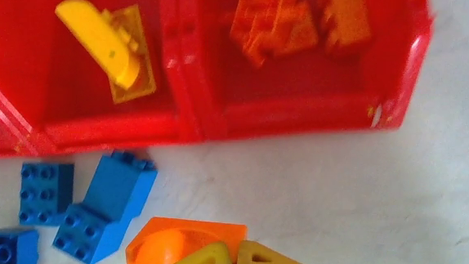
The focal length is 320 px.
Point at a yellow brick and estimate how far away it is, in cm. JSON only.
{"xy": [106, 51], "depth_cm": 19.6}
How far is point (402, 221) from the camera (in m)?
0.218
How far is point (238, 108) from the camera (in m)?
0.190
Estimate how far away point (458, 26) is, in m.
0.219
